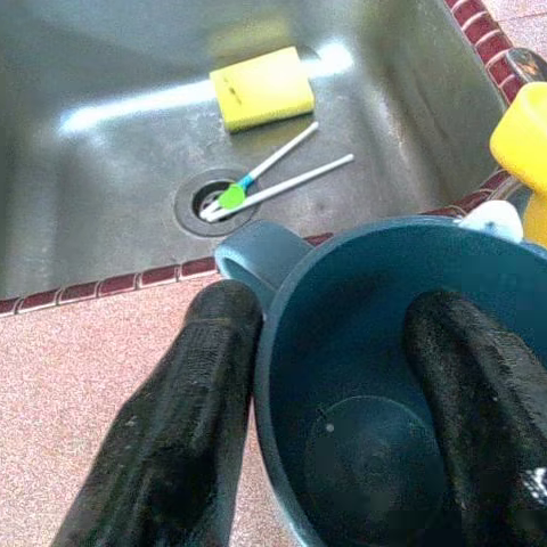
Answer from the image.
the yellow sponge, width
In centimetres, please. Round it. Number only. 10
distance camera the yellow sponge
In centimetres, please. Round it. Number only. 47
